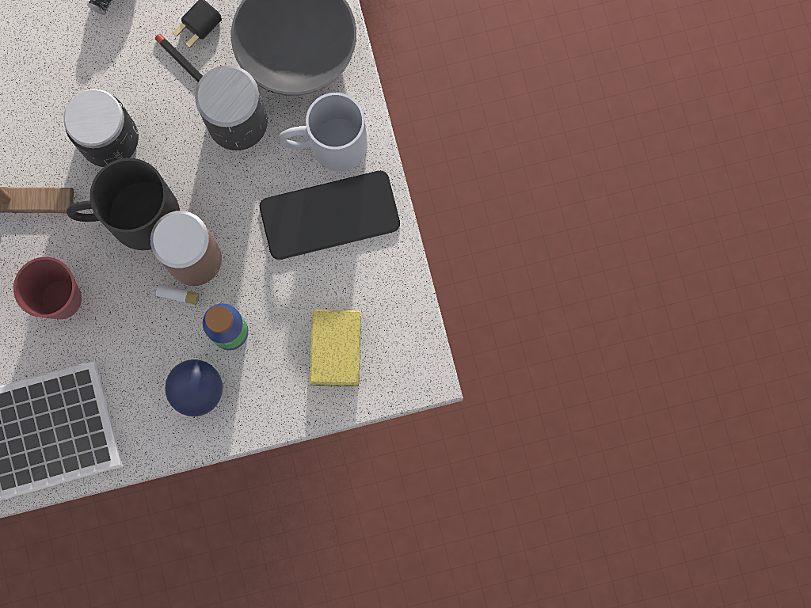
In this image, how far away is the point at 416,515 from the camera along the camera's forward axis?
2643 mm

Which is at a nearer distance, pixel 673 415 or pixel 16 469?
pixel 16 469

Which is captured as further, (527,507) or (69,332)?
(527,507)

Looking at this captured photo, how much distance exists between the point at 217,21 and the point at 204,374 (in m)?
0.44

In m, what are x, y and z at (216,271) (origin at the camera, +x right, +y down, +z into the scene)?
(-0.225, -0.039, 1.751)

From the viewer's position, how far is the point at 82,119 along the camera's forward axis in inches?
66.94

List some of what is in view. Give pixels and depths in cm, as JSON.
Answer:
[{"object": "ball", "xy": [193, 388], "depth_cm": 167.6}, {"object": "bottle", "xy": [225, 326], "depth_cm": 165.4}]

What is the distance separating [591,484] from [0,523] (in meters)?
1.07

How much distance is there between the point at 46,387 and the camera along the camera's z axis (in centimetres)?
172.7

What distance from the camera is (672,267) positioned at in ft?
8.91

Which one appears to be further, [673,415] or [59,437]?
[673,415]

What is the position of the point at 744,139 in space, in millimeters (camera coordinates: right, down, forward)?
(636, -309, 2755)

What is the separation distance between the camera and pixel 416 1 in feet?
9.20

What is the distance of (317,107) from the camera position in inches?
67.50

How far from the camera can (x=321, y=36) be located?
5.937 feet

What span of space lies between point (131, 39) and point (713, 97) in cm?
132.8

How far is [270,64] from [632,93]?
3.743ft

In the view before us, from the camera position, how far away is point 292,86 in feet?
5.87
